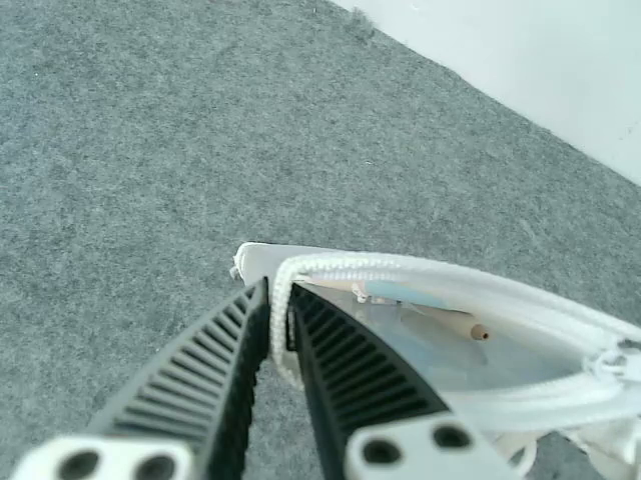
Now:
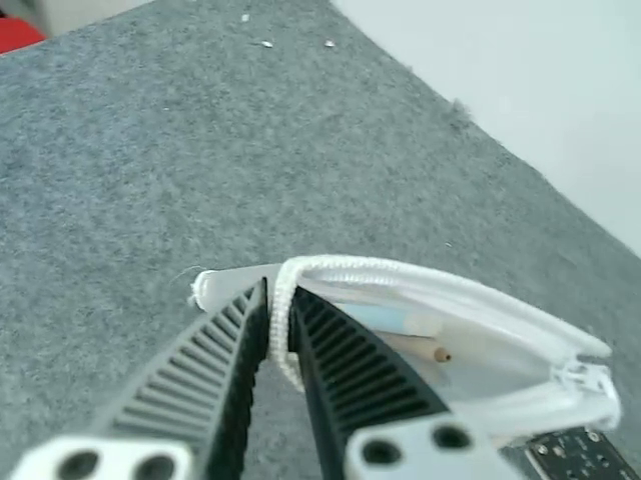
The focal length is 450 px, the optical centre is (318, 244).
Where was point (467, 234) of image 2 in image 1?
[387, 147]
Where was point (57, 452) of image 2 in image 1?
on the gripper
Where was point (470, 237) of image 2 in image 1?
[390, 150]
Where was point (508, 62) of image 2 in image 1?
out of view
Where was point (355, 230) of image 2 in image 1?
[270, 166]
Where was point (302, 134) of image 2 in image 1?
[196, 74]
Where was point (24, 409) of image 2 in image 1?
out of view
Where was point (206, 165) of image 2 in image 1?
[96, 127]
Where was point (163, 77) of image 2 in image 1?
[30, 41]
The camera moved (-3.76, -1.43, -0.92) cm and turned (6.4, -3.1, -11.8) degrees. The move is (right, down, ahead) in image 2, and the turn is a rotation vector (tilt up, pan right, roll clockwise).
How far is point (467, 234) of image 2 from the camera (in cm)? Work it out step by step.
Same point in image 1: (387, 147)
Lens distortion: small
With the camera's turn undone = (387, 147) rotated by (-6.4, 3.1, 11.8) degrees = (424, 216)
Shift in x = 424 − 467 = -43 px
Pixels from centre = 424 − 318 = 106 px
Depth = (focal length × move right − pixels from centre × move ahead) ÷ shift = (450 × (-3.76) − 106 × (-0.92)) ÷ (-43) = (-1692 − (-97.52)) ÷ (-43) = -1594.48 ÷ (-43) = 37.1 cm
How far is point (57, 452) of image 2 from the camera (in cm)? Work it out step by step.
Same point in image 1: it moves with the camera, so can't triangulate
Estimated depth ≈ 7.1 cm
